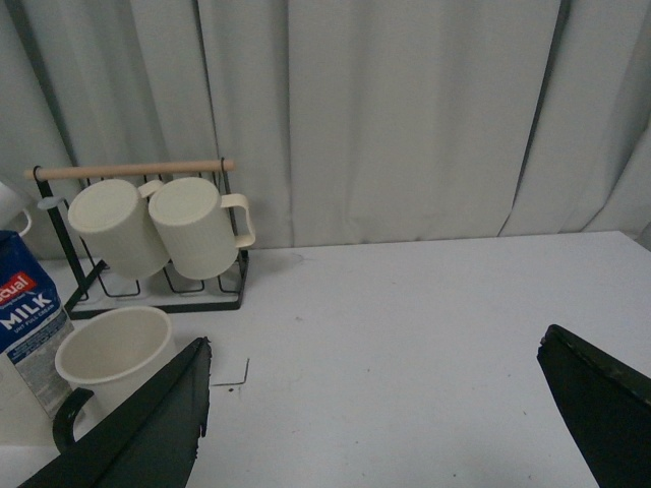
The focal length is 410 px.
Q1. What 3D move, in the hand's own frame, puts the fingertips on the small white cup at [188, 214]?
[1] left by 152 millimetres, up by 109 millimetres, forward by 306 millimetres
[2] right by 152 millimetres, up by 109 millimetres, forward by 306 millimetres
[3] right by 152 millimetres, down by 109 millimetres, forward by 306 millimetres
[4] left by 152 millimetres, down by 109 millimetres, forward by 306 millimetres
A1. [4]

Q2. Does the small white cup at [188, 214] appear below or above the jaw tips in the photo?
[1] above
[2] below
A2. [1]

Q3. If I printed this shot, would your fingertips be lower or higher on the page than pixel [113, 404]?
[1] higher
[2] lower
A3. [1]

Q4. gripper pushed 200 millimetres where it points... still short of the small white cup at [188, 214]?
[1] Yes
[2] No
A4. [1]

